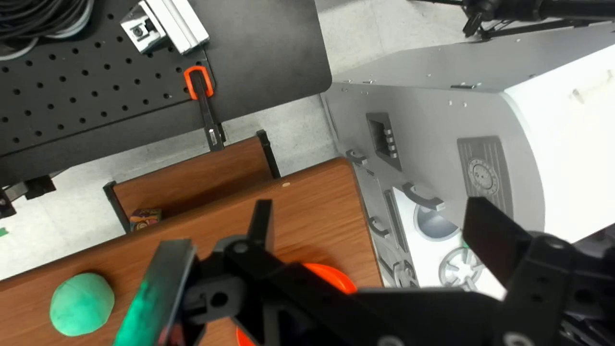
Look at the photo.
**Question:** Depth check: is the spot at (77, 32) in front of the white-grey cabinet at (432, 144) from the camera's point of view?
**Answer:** yes

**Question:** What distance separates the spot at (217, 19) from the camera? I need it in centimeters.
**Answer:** 42.7 cm

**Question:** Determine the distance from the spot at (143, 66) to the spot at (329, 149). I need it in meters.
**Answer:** 0.905 m

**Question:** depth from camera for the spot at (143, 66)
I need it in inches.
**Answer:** 16.6 in

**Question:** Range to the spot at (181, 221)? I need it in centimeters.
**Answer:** 45.2 cm

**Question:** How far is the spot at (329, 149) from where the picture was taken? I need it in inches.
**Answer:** 50.6 in

